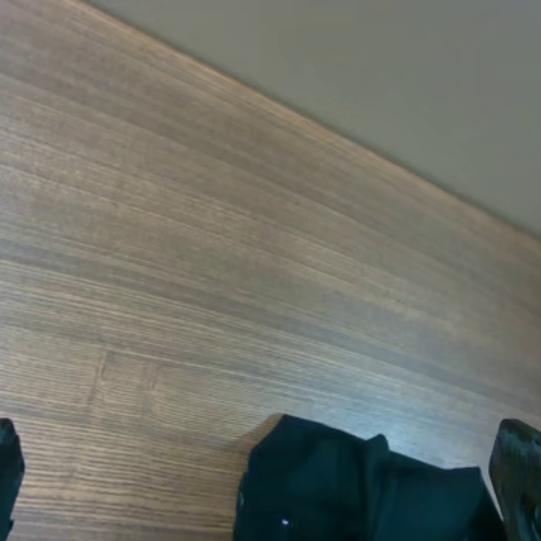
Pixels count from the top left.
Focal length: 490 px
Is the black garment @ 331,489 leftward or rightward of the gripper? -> Right for the black garment @ 331,489.
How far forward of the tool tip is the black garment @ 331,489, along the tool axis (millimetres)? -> 189 millimetres.
